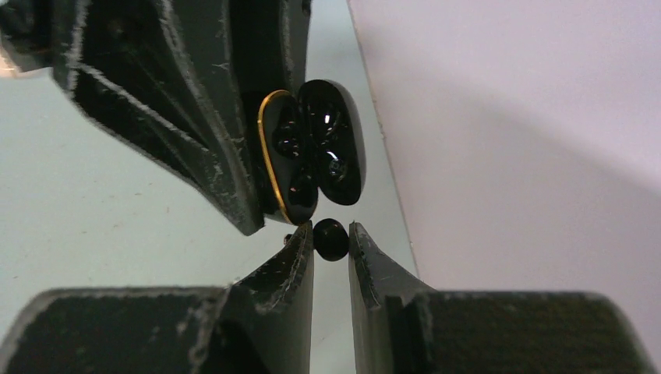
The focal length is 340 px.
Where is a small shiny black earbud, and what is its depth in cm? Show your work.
Pixel: (329, 233)
Edge pixels: (321, 221), (340, 259)
Span in pixels = √((340 - 321)² + (259 - 221)²) = 42 px
Actual span ≈ 1.8 cm
Distance = focal length · actual span / span in pixels = 340 · 1.8 / 42 = 14.6 cm
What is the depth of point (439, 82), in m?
0.626
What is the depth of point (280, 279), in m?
0.082
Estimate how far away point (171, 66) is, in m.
0.102
